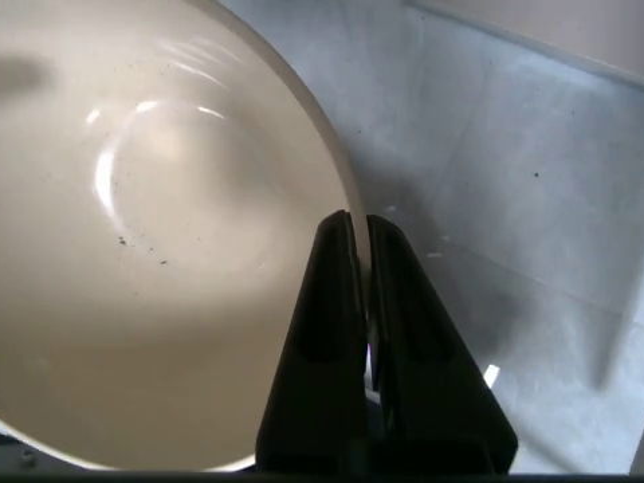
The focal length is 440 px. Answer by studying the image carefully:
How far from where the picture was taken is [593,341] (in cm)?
60.0

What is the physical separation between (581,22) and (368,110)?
0.26m

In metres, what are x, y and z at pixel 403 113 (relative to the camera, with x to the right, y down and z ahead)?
(0.110, -0.173, 0.588)

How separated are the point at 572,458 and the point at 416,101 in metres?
0.57

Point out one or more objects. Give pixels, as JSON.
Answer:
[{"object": "bowl", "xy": [128, 269]}]

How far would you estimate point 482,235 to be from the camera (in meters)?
0.60

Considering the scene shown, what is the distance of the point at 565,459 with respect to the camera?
651 millimetres

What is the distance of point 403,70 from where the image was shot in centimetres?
57.5

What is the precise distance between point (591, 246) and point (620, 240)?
34 mm

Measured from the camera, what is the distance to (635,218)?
0.54 meters

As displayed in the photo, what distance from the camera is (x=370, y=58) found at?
581 millimetres

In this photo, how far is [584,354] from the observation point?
606 mm

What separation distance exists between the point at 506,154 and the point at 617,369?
13.40 inches

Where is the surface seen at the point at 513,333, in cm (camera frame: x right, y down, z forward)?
(27.5, 13.2, 62.5)

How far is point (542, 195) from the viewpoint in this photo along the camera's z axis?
57.0cm
